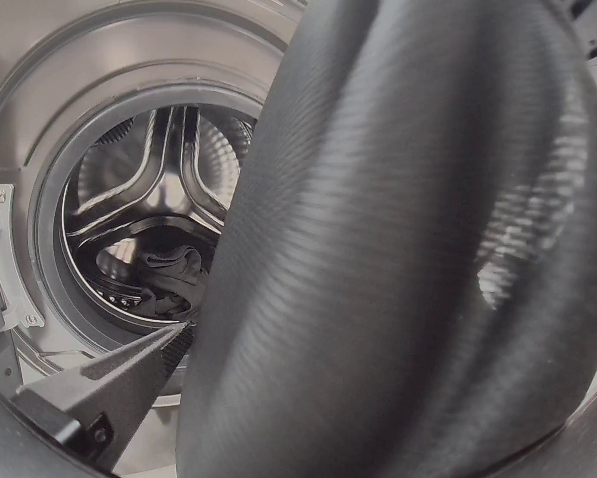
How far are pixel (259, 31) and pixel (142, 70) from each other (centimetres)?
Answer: Looks like 11.9 cm.
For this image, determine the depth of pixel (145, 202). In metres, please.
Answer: It's about 0.395 m away.
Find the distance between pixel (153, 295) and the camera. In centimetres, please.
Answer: It's roughly 28.4 cm from the lens.
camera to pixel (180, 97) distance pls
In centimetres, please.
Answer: Around 15.2 cm.
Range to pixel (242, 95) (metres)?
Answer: It's about 0.184 m away.
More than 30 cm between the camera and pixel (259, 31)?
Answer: no
